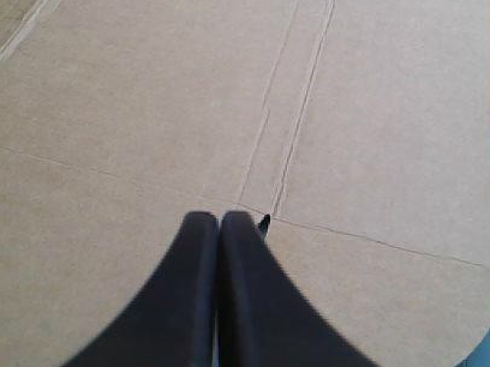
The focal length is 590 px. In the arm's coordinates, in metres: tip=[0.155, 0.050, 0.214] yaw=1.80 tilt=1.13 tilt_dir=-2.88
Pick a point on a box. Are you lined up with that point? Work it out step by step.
Box: pixel (154, 54)
Going straight down, the gripper lands: below the picture
Offset right in the picture ≈ -0.044 m
Offset up in the picture ≈ 0.201 m
Picture right, in the arm's axes = (cos(yaw), sin(yaw)) = (cos(1.80), sin(1.80)) = (-0.227, 0.974)
Picture up, in the arm's axes = (-sin(yaw), cos(yaw)) = (-0.974, -0.227)
Move = offset right · picture right + offset up · picture up = -0.044 · (-0.227, 0.974) + 0.201 · (-0.974, -0.227) = (-0.186, -0.088) m
Target = tip + move = (0.155, 0.050) + (-0.186, -0.088) = (-0.031, -0.038) m
Distance to move = √((-0.186)² + (-0.088)²) = 0.206 m
Lined up (within 0.02 m)? 0.206 ≥ 0.02, so no
